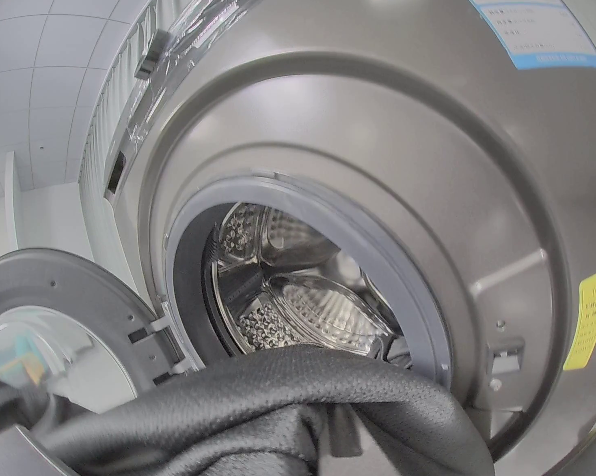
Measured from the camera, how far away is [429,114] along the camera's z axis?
0.078m

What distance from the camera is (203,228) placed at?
0.223 metres

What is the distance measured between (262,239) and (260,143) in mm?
421

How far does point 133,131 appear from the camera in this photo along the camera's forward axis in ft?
0.679

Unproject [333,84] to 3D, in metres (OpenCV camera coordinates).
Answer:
(0.017, -0.080, 0.097)

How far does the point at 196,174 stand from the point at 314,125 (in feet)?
0.389

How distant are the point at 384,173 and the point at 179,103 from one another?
0.179 meters

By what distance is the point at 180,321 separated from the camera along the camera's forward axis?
0.843 feet

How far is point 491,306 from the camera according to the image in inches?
3.05

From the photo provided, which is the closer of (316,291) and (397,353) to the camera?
(397,353)

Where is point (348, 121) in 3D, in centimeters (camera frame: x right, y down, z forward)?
(2.5, -6.0, 10.0)

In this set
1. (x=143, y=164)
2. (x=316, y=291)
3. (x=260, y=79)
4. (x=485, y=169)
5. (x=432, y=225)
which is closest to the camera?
(x=485, y=169)

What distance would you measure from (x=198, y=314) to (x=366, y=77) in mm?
324

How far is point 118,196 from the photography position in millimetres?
291

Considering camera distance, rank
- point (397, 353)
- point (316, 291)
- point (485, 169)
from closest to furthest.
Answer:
point (485, 169), point (397, 353), point (316, 291)

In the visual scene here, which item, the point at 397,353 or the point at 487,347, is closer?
the point at 487,347

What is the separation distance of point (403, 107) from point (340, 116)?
3.2 centimetres

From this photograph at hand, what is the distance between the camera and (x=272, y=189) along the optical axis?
0.423ft

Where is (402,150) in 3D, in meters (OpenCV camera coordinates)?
(0.048, -0.042, 0.090)

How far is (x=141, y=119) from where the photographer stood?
0.632 ft

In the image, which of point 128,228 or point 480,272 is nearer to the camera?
point 480,272

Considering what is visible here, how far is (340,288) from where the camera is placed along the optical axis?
0.450 metres

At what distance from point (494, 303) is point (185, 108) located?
252 mm
